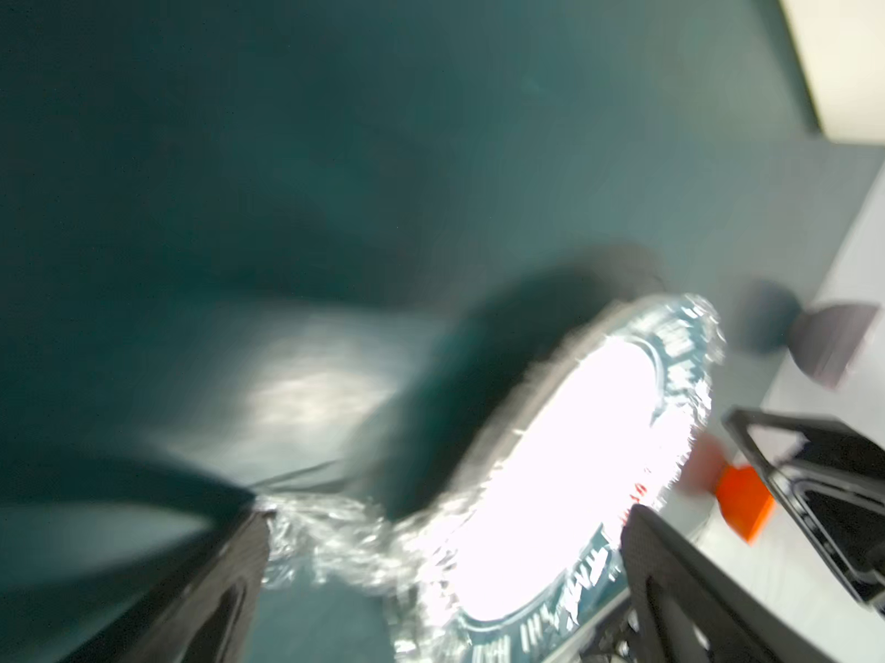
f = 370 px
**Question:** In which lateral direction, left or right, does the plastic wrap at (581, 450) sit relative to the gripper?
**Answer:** right

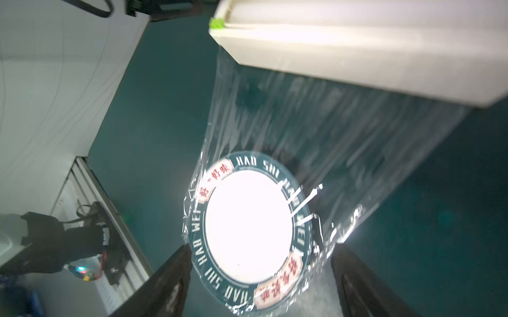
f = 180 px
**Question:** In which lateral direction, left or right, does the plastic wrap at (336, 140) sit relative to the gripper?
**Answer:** right

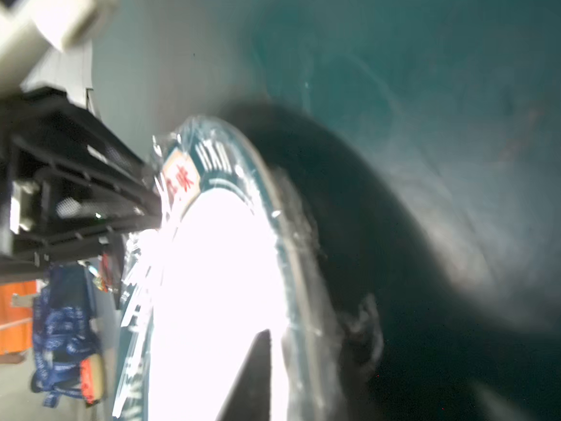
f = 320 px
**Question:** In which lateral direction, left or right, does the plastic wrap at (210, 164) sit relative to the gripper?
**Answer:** left

